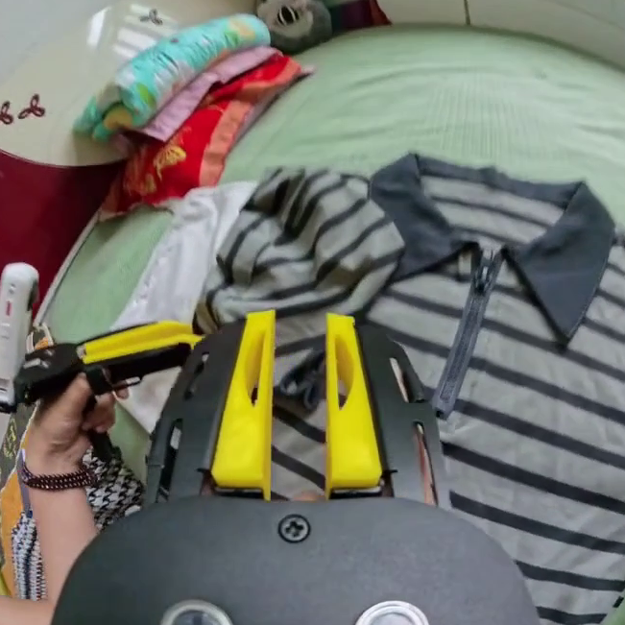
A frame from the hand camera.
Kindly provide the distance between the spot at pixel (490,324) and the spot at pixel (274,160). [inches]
approximately 16.5 in

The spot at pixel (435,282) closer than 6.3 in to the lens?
no

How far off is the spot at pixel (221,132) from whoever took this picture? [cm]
approximately 49.0 cm

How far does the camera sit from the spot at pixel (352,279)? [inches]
approximately 9.7 in

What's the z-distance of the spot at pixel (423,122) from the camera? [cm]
approximately 34.0 cm

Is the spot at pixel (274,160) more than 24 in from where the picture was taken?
no

